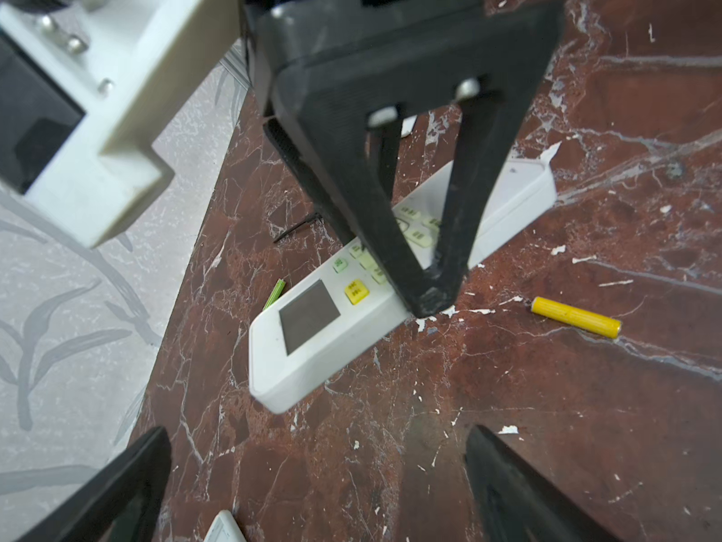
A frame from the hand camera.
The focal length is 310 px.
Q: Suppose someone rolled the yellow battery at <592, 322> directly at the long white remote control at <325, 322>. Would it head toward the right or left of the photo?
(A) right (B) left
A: B
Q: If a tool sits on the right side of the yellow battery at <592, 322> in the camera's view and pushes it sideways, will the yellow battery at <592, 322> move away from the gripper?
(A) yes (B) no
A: B
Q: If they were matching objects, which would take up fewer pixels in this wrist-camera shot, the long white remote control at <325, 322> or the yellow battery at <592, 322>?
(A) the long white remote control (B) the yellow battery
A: B
